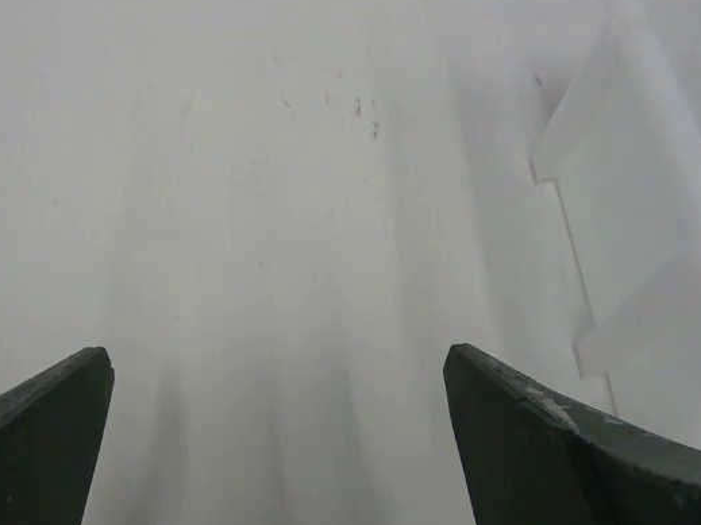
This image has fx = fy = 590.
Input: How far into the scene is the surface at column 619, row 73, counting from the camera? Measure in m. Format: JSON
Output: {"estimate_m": 0.207}
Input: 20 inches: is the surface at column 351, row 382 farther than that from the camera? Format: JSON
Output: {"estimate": false}
